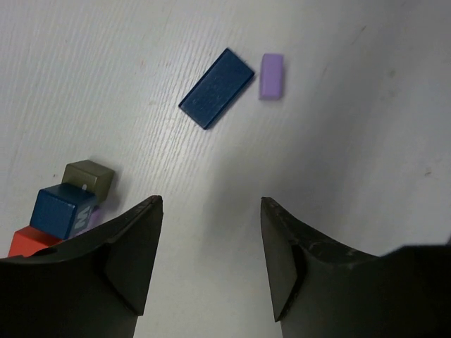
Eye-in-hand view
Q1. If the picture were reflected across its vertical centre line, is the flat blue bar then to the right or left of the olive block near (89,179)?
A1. left

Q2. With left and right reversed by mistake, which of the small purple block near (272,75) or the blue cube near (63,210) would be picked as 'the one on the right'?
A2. the blue cube

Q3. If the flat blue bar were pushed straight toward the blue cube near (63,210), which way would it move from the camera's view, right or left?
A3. left

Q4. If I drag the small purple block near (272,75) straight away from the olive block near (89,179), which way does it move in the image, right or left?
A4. right

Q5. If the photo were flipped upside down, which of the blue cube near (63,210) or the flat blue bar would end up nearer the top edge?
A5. the blue cube

